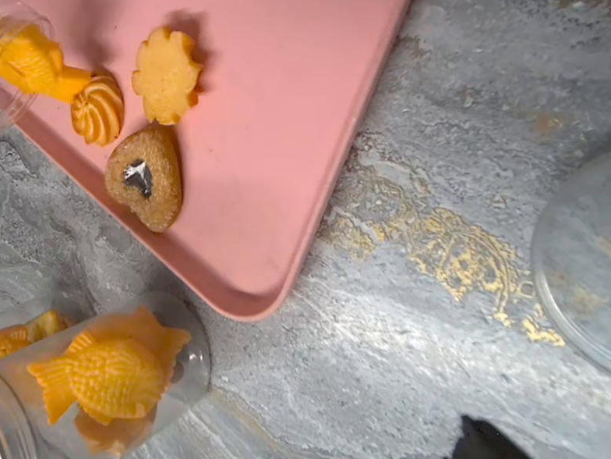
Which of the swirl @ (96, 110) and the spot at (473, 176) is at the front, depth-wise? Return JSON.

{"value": "spot at (473, 176)"}

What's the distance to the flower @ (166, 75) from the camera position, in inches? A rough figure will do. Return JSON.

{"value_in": 9}

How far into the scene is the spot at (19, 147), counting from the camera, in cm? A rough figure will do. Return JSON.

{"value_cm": 35}

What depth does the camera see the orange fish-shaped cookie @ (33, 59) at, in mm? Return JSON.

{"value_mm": 243}

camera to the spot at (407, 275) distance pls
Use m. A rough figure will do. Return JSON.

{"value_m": 0.22}

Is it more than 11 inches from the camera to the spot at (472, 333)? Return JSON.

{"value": false}

